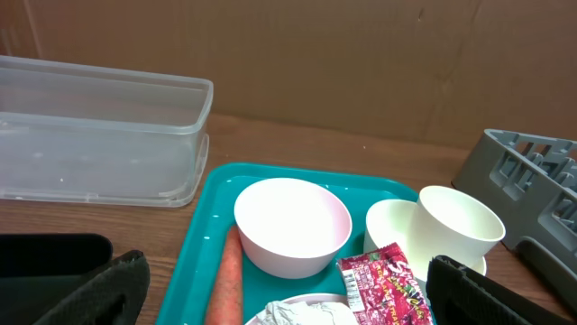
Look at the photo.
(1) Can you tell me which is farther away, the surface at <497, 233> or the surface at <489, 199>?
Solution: the surface at <489, 199>
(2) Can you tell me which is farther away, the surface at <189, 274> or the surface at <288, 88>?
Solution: the surface at <288, 88>
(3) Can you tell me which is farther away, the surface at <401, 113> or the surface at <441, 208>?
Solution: the surface at <401, 113>
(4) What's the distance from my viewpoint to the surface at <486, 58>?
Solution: Roughly 55.2 cm.
